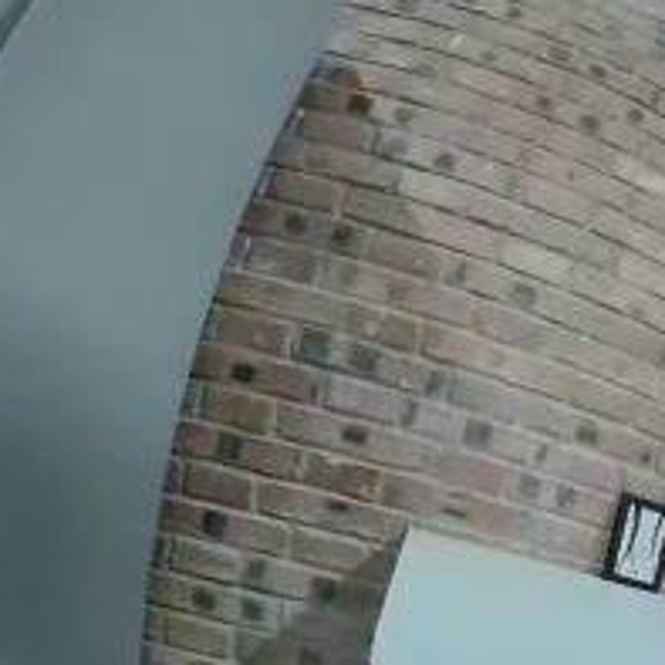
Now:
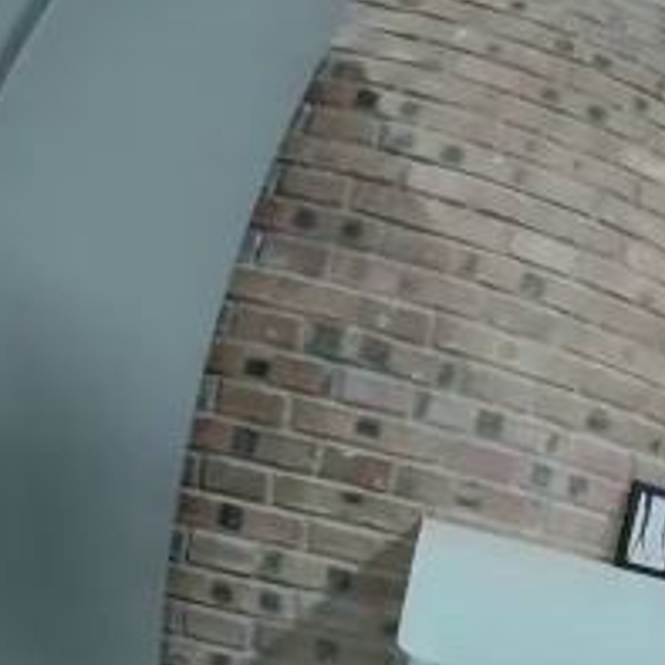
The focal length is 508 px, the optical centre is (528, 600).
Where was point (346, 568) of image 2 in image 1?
[330, 577]
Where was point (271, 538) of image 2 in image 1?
[255, 545]
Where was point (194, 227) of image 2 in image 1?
[181, 229]
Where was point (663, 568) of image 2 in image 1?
[651, 581]
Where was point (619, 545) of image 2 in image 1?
[607, 557]
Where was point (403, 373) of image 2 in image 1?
[391, 380]
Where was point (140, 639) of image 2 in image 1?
[120, 646]
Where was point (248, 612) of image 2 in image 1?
[230, 620]
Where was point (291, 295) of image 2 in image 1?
[280, 300]
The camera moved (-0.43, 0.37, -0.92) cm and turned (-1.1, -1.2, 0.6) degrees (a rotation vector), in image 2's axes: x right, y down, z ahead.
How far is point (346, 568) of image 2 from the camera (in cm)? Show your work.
In image 1: (330, 577)
Lens distortion: too large to triangulate
Estimated depth ≈ 77.9 cm
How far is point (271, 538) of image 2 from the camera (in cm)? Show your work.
In image 1: (255, 545)
Lens distortion: too large to triangulate
Estimated depth ≈ 74.2 cm
